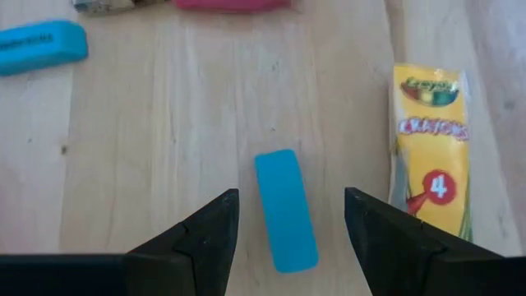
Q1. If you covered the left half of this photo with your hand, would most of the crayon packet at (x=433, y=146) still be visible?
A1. yes

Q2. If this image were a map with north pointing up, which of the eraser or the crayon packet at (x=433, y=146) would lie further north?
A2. the crayon packet

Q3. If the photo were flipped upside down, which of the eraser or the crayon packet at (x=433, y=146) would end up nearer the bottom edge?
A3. the crayon packet

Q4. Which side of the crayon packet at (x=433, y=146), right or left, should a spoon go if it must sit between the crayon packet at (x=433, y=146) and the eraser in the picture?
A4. left

